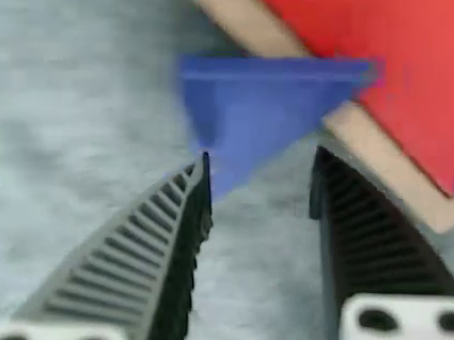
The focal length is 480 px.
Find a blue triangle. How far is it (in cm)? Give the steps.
Position in the image: (250, 107)
Edges: (194, 130), (372, 71)
Apparent span = sqrt((372 - 194)^2 + (130 - 71)^2) = 188 px
Physical span ≈ 4.7 cm
Depth = focal length * physical span / apparent span = 480 * 4.7 / 188 = 12.0 cm
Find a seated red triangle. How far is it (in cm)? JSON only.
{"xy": [423, 13], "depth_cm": 10.9}
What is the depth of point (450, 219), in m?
0.14
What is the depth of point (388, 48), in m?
0.11
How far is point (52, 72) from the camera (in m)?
0.12
